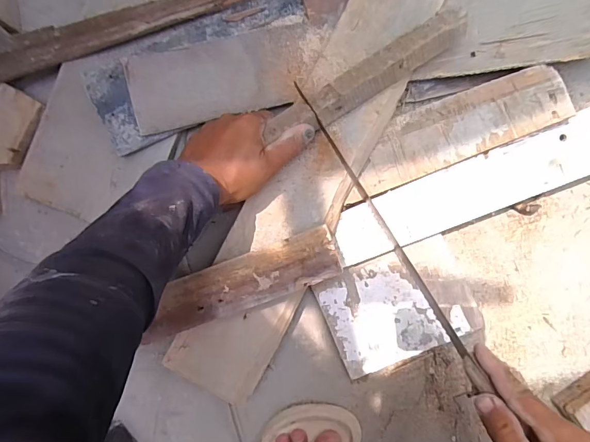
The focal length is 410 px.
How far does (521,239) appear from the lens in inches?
19.64

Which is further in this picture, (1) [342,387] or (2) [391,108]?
(1) [342,387]

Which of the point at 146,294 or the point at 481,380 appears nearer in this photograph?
the point at 146,294

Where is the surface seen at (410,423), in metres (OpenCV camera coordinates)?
(0.142, 0.249, 0.507)

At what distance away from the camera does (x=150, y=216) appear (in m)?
0.32

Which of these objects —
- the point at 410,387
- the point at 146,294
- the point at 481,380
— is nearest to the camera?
the point at 146,294

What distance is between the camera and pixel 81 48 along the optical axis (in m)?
0.46

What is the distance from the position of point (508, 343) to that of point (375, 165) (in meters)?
0.27

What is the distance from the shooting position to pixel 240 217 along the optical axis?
468 mm

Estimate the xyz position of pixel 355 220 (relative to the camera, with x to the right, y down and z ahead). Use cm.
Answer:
(7.1, -0.1, 48.2)

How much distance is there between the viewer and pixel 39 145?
0.48m

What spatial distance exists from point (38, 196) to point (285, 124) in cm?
30.9

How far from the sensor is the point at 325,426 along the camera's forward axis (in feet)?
1.63

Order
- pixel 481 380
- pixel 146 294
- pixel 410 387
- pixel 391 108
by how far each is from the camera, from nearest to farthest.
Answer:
1. pixel 146 294
2. pixel 481 380
3. pixel 391 108
4. pixel 410 387

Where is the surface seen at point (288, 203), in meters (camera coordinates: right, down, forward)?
(-0.007, -0.019, 0.464)

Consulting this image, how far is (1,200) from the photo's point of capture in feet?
1.68

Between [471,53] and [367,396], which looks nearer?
[471,53]

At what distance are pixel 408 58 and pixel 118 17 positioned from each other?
0.32m

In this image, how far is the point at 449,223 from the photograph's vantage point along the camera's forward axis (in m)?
0.49

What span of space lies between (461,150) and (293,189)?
0.19 metres

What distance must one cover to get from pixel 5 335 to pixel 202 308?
236 millimetres

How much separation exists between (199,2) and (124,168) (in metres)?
0.21

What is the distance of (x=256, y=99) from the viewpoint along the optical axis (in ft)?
1.54
